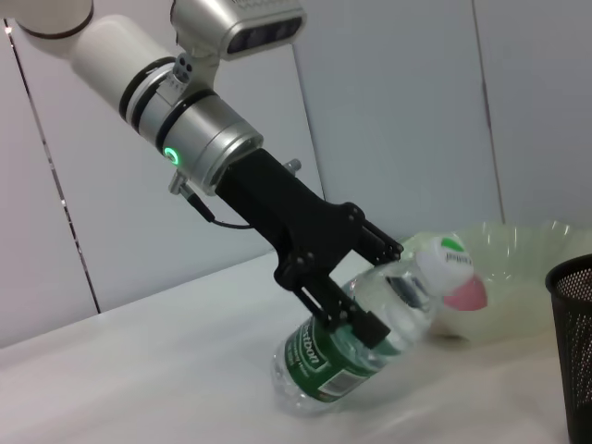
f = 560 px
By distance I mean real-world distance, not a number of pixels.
distance from pixel (478, 349) to pixel (463, 70) is roughly 318mm
Pixel (478, 349) sits 466mm from the camera.
From the lens, pixel (264, 143) is about 924mm away.
The depth of pixel (428, 76) exceeds that of pixel (573, 109) by 153mm.
As the crow flies, pixel (435, 69) to pixel (546, 368) is 380mm.
As for pixel (435, 69) and pixel (546, 368), the farther away is pixel (435, 69).
